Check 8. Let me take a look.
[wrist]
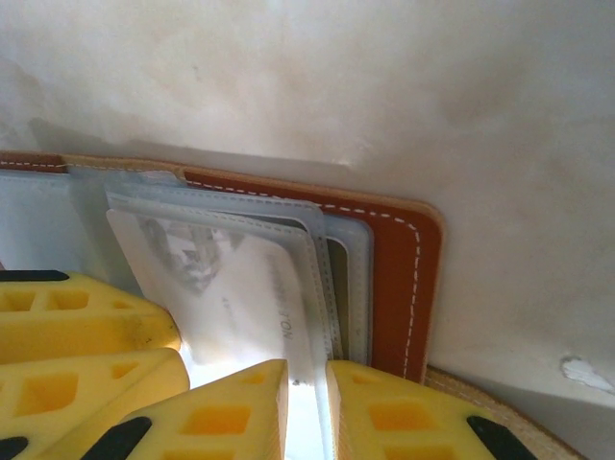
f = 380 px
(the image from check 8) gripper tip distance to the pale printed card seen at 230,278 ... 0.03 m.
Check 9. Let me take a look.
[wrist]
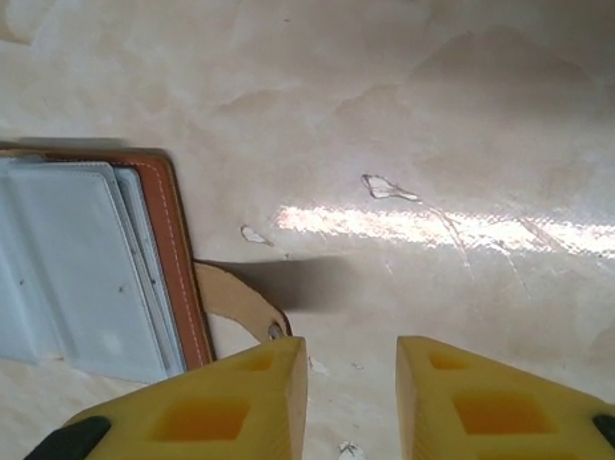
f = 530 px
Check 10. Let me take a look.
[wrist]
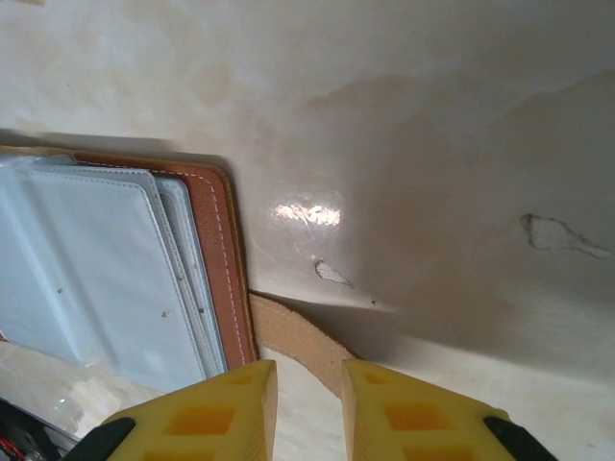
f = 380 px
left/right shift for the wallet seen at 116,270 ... Left: 0.06 m.
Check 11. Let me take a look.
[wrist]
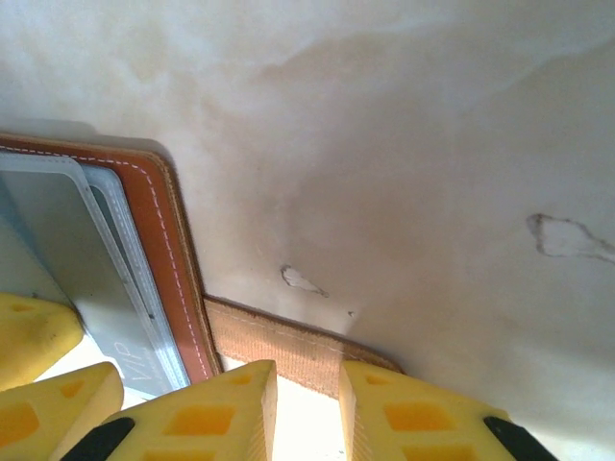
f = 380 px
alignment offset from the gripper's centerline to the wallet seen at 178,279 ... Left: 0.03 m, up: 0.02 m.
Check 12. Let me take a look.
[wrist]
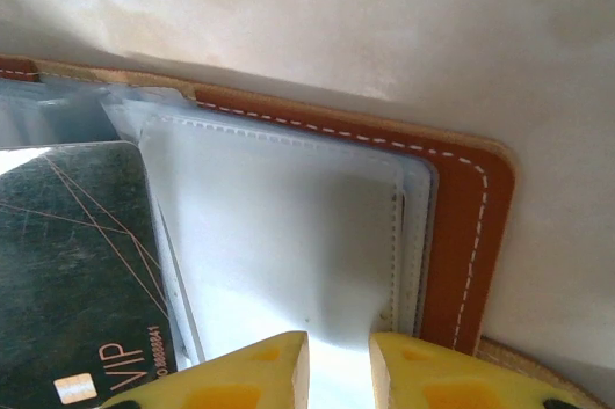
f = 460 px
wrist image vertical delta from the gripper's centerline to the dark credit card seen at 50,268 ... Up: 0.01 m.
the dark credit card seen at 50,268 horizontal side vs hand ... Left.
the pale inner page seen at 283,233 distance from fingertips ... 0.03 m.
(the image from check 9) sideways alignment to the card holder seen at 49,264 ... Left: 0.12 m.
